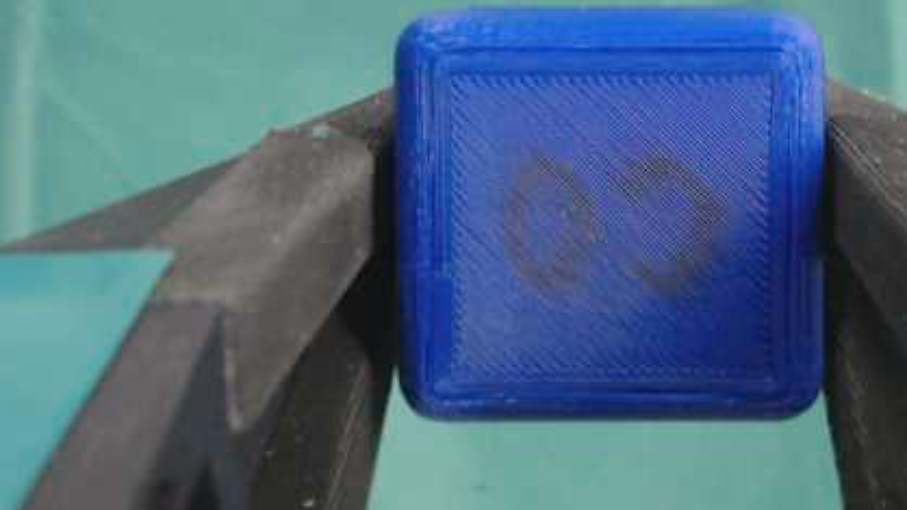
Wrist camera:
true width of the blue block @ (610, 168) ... 41 mm
